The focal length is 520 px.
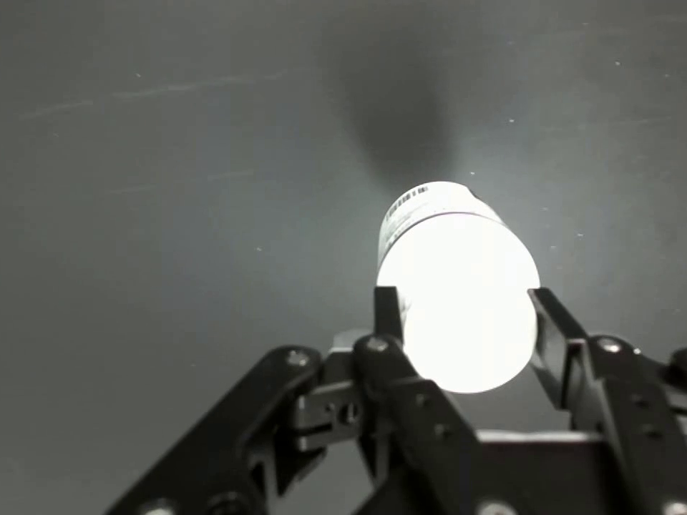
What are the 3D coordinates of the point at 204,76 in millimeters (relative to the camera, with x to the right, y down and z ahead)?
(-85, -111, 327)

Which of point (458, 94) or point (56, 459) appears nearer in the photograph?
point (458, 94)

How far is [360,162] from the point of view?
335mm

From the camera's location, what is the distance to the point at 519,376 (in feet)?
1.24

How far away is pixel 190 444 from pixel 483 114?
27.8 centimetres

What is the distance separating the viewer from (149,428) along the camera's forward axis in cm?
42.8

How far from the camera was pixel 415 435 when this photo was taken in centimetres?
8.7

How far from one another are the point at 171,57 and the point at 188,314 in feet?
0.57

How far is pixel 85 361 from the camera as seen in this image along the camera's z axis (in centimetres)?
41.2

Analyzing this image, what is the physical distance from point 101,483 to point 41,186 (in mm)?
255

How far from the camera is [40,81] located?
33.9 centimetres

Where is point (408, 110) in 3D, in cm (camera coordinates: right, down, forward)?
(4.0, -9.0, 32.1)

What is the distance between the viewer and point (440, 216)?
190 millimetres

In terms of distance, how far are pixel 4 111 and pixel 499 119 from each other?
31.4 cm

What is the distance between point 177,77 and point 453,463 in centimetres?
31.1

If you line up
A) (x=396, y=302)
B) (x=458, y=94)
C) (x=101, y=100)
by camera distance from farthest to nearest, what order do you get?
(x=101, y=100), (x=458, y=94), (x=396, y=302)

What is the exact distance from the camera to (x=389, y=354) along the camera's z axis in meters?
0.12

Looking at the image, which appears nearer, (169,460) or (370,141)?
(169,460)

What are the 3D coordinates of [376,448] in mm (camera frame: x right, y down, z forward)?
(7, 40, 110)

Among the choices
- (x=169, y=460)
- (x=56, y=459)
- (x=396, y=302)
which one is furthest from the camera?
(x=56, y=459)

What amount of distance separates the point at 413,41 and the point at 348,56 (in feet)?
0.13

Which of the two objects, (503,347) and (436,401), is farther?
(503,347)

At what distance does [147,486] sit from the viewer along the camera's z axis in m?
0.08
